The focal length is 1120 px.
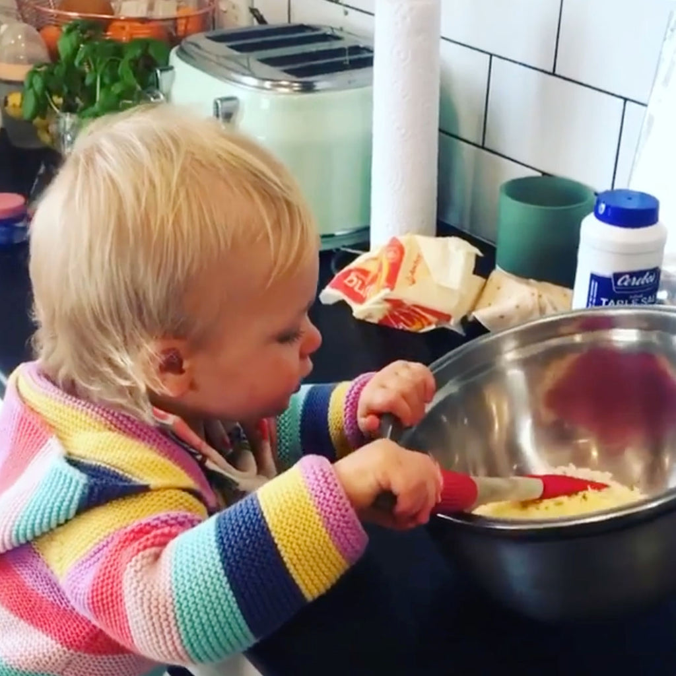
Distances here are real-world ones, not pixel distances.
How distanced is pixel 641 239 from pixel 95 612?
49 centimetres

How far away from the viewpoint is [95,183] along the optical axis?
0.68m

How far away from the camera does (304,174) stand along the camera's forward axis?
3.78ft

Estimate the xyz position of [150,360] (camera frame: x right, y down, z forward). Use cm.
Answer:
(-12, 1, 70)

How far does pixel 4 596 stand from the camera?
737 millimetres

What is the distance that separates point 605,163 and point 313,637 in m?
0.56

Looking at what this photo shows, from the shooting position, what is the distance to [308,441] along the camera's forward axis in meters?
0.86

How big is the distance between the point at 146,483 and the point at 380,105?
535 millimetres

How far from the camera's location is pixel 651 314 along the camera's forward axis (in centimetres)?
80

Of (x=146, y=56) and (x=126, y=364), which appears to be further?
(x=146, y=56)

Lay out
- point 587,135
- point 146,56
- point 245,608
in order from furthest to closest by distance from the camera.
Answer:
point 146,56 → point 587,135 → point 245,608

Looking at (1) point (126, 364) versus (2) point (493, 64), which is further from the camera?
(2) point (493, 64)

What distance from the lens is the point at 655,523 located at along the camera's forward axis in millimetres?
587

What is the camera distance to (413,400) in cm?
78

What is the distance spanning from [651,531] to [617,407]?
0.27 meters

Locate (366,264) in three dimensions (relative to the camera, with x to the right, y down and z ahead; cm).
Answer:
(3, -7, 107)

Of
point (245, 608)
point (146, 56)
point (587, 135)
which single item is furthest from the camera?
point (146, 56)

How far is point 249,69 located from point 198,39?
0.47 feet

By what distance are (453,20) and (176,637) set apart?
76cm

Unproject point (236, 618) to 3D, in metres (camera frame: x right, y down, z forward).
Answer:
(-0.06, 0.16, 0.63)

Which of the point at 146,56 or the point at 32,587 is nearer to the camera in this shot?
the point at 32,587

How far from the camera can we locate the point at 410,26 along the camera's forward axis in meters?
1.03

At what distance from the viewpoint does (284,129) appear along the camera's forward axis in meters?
1.13
